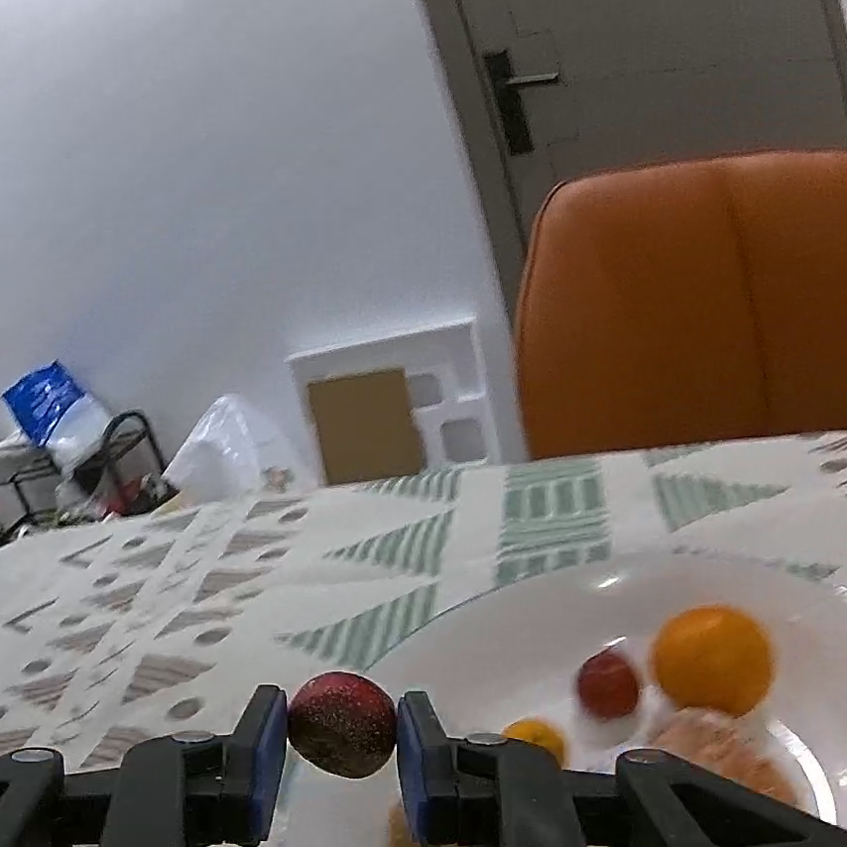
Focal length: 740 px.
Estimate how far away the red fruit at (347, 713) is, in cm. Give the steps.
Actual size ≈ 1.8 cm
Edges: (321, 768), (365, 678)
Size in the image = √((365 - 321)² + (768 - 678)²) = 100 px
Distance = focal length × actual size / size in the image = 740 × 1.8 / 100 = 13.3 cm
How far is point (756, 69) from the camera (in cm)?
112.7
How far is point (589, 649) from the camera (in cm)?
26.7
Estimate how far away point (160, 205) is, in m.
1.668
